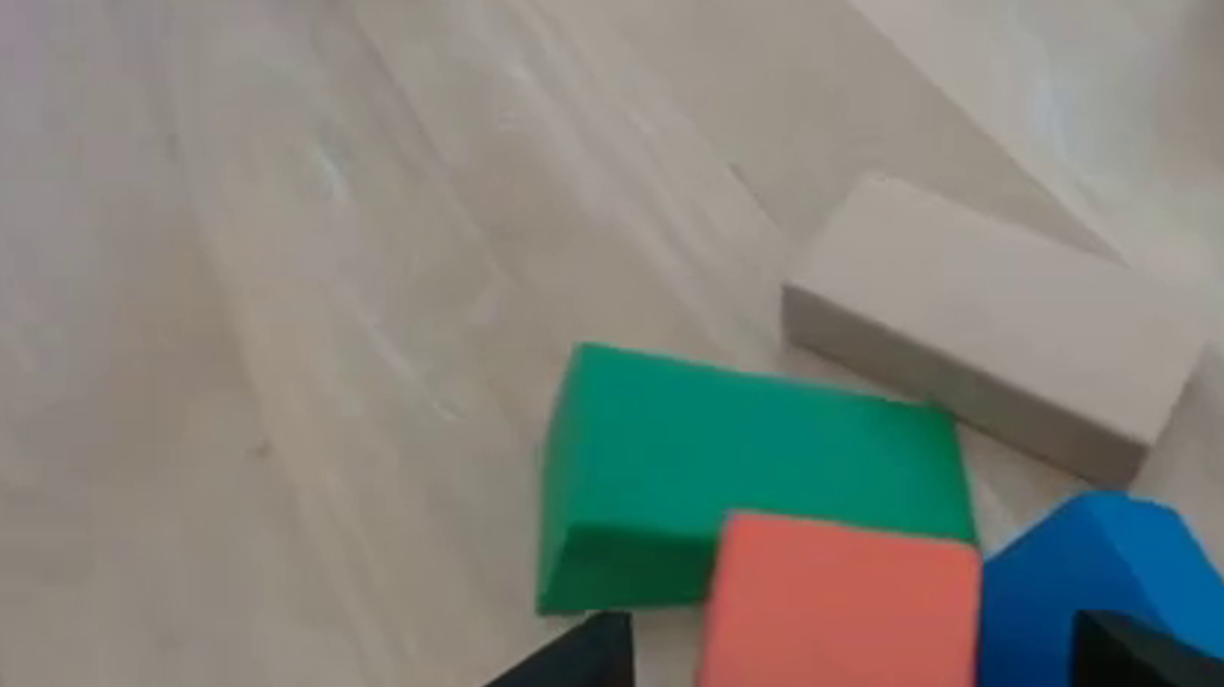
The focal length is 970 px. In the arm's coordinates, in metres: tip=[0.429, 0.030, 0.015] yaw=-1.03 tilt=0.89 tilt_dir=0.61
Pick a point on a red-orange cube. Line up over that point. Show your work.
Red-orange cube: at (827, 673)
Where the gripper would land: (849, 646)
Offset right in the picture: about -0.003 m
Offset up in the picture: about -0.004 m
Picture right, in the arm's axes = (cos(yaw), sin(yaw)) = (cos(-1.03), sin(-1.03)) = (0.515, -0.857)
Picture up, in the arm's axes = (-sin(yaw), cos(yaw)) = (0.857, 0.515)
Move = offset right * picture right + offset up * picture up = -0.003 * (0.515, -0.857) + (-0.004) * (0.857, 0.515) = (-0.005, 0.001) m
New position = tip + move = (0.429, 0.030) + (-0.005, 0.001) = (0.424, 0.031) m
Length of the move = sqrt((-0.005)^2 + 0.001^2) = 0.005 m
Lined up already (within 0.02 m)? 0.005 < 0.02, so yes
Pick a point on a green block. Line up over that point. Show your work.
Green block: at (753, 480)
Where the gripper would land: (849, 646)
Offset right in the picture: about -0.011 m
Offset up in the picture: about 0.028 m
Picture right, in the arm's axes = (cos(yaw), sin(yaw)) = (cos(-1.03), sin(-1.03)) = (0.515, -0.857)
Picture up, in the arm's axes = (-sin(yaw), cos(yaw)) = (0.857, 0.515)
Move = offset right * picture right + offset up * picture up = -0.011 * (0.515, -0.857) + 0.028 * (0.857, 0.515) = (0.018, 0.024) m
New position = tip + move = (0.429, 0.030) + (0.018, 0.024) = (0.447, 0.054) m
Length of the move = sqrt(0.018^2 + 0.024^2) = 0.030 m
Lined up already (within 0.02 m)? 0.030 >= 0.02, so no
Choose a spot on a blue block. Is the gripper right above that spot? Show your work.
Blue block: at (1044, 614)
Where the gripper would land: (849, 646)
Offset right in the picture: about 0.025 m
Offset up in the picture: about 0.008 m
Picture right, in the arm's axes = (cos(yaw), sin(yaw)) = (cos(-1.03), sin(-1.03)) = (0.515, -0.857)
Picture up, in the arm's axes = (-sin(yaw), cos(yaw)) = (0.857, 0.515)
Move = offset right * picture right + offset up * picture up = 0.025 * (0.515, -0.857) + 0.008 * (0.857, 0.515) = (0.020, -0.017) m
New position = tip + move = (0.429, 0.030) + (0.020, -0.017) = (0.449, 0.013) m
Length of the move = sqrt(0.020^2 + (-0.017)^2) = 0.026 m
Lined up (within 0.02 m)? 0.026 >= 0.02, so no
